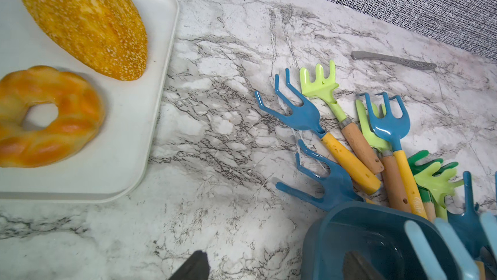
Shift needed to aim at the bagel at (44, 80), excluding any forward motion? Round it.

Translate 24 cm to the left and 6 cm up.

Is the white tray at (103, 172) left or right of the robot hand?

That's left.

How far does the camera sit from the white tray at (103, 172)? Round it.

About 20 cm.

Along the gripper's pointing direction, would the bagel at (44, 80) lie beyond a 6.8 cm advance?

Yes.

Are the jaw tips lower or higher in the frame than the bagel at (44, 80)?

In the frame, the jaw tips appear lower than the bagel at (44, 80).

